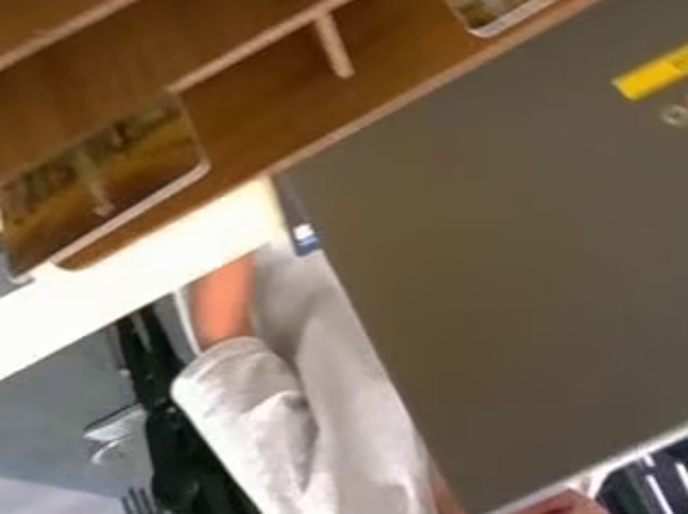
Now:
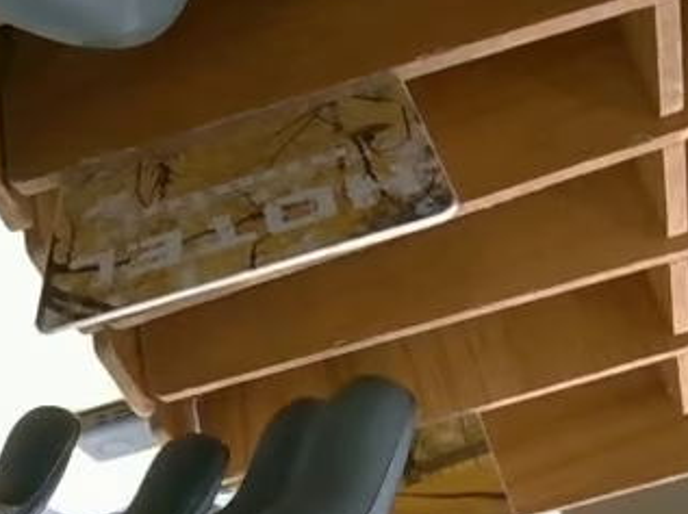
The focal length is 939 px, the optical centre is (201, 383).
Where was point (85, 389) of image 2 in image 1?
out of view
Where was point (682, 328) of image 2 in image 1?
out of view
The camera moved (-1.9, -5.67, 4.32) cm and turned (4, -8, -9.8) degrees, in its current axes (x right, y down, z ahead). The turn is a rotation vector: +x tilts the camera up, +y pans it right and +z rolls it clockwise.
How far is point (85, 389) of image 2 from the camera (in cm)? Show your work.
Match in image 1: out of view, so can't triangulate
Depth ≈ 44.5 cm
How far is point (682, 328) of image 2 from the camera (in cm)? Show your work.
Match in image 1: out of view, so can't triangulate
Depth ≈ 16.8 cm
